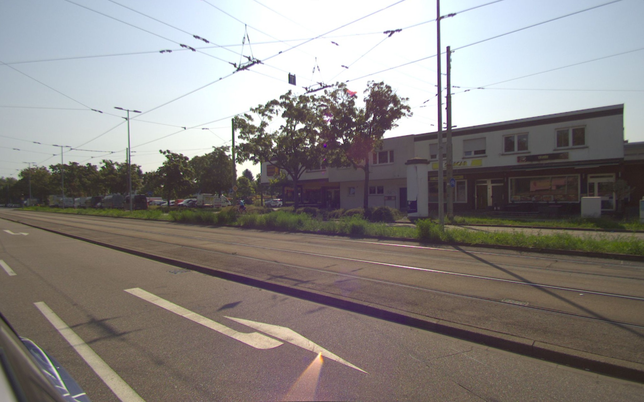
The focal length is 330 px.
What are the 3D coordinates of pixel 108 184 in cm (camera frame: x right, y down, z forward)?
(-3943, -291, 6334)

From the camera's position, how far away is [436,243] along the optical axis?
10.9 metres

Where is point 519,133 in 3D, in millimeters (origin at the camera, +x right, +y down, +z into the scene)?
(14806, -4729, 24540)

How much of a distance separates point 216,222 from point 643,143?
44064 millimetres

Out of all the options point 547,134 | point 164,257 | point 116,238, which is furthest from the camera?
point 547,134

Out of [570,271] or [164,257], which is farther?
[164,257]

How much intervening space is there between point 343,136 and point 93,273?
65.9 feet

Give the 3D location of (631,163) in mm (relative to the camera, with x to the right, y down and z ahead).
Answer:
(20840, -2361, 22190)

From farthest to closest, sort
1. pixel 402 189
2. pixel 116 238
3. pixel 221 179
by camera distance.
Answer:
pixel 221 179
pixel 402 189
pixel 116 238

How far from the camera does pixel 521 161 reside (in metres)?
24.3

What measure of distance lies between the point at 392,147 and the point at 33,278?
28340mm

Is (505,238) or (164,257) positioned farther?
(505,238)

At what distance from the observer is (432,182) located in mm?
30895

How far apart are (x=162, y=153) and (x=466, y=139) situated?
142 ft

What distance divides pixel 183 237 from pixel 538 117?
24.4 meters

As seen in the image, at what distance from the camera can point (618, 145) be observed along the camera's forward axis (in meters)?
20.8

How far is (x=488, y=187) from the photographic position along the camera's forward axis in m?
28.5

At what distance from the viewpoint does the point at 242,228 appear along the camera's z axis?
59.2 ft

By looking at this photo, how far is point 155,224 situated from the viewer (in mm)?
23682

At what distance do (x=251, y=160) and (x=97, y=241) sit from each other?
65.9 ft

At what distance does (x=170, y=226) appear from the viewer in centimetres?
2128

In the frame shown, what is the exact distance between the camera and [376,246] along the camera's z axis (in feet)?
35.6

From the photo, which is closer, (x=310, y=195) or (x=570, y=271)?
(x=570, y=271)
